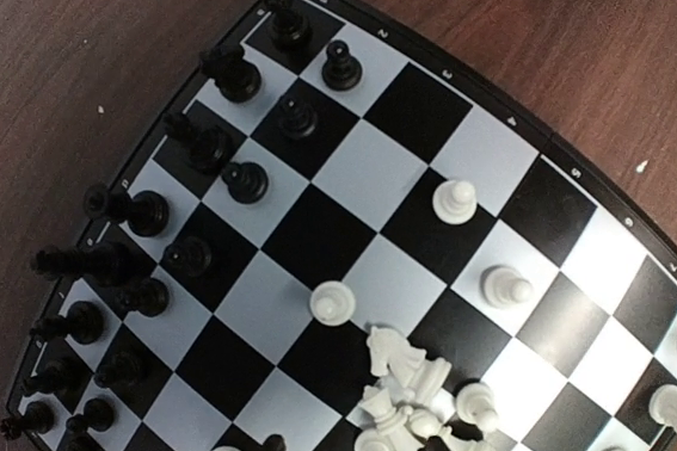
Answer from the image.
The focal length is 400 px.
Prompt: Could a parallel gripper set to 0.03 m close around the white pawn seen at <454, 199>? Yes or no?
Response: yes

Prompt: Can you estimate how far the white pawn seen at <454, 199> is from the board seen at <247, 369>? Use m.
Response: 0.099 m

